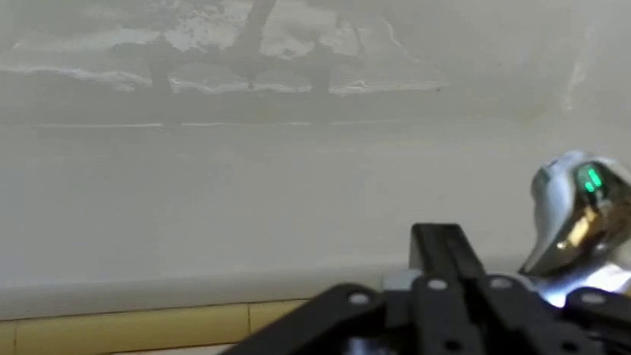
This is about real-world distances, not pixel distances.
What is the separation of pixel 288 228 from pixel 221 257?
58mm

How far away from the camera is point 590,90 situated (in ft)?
1.739

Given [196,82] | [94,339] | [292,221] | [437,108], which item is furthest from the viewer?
[437,108]

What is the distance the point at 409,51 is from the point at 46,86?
303 millimetres

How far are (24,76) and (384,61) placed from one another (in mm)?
294

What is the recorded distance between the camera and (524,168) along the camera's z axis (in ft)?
1.692

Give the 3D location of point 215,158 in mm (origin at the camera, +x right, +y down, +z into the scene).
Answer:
(-84, -16, 476)

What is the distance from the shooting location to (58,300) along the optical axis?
385mm

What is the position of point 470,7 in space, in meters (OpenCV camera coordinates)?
(0.135, -0.147, 0.485)

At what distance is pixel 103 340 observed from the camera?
1.267 feet

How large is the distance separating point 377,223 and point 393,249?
27mm

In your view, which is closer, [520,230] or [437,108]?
[520,230]

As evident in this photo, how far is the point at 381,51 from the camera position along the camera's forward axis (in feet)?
1.608

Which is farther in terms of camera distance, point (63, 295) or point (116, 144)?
point (116, 144)

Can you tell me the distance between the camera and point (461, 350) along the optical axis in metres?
0.094

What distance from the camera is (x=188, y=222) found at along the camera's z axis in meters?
0.428

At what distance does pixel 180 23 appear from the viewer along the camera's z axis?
0.455m
